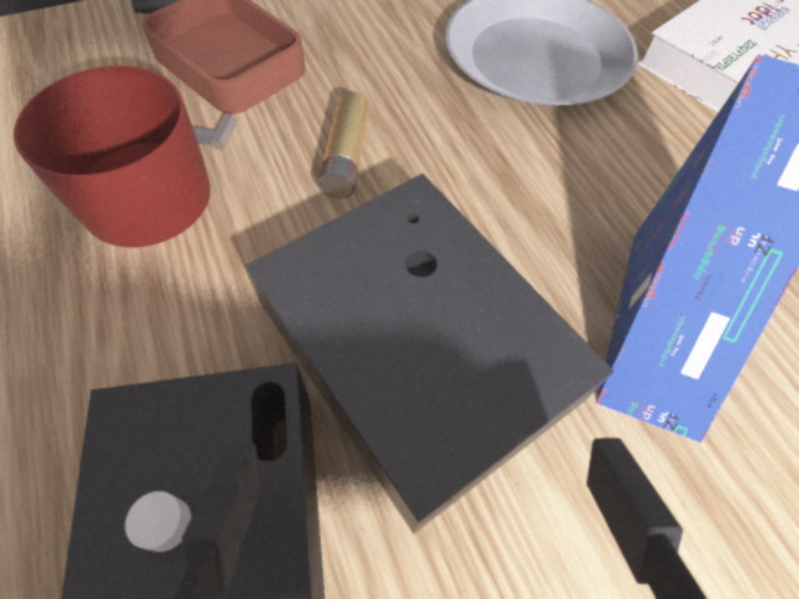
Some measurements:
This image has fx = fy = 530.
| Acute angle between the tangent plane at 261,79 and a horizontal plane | 90° |
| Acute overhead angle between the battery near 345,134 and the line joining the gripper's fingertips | 83° |
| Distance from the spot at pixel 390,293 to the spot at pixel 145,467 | 12 cm |
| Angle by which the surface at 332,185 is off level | 90° |
